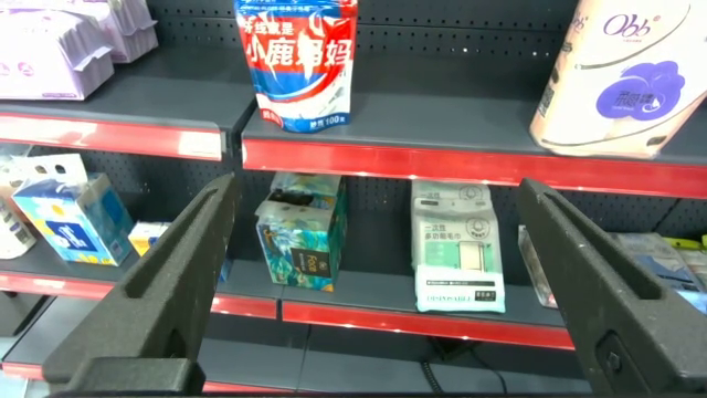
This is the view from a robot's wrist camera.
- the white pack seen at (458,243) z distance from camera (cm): 72.3
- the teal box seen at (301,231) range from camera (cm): 61.9
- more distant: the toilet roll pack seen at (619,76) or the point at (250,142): point at (250,142)
